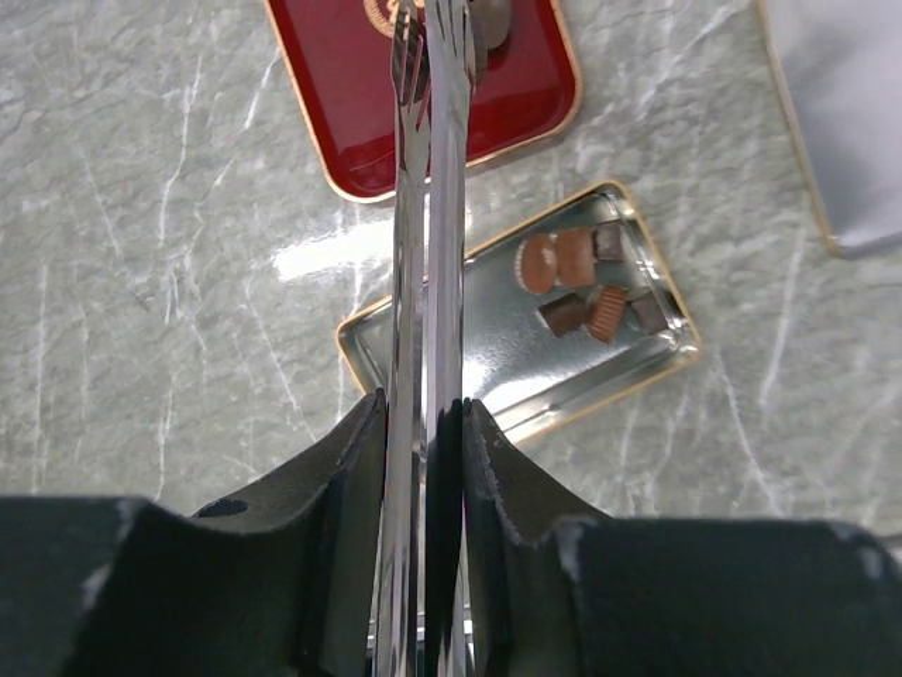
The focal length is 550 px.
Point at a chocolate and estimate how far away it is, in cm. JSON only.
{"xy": [606, 313], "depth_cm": 33.8}
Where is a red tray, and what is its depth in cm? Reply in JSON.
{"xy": [336, 45], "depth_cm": 35.8}
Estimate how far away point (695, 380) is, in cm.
36.2
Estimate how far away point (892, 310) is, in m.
0.34
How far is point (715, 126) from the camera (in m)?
0.34
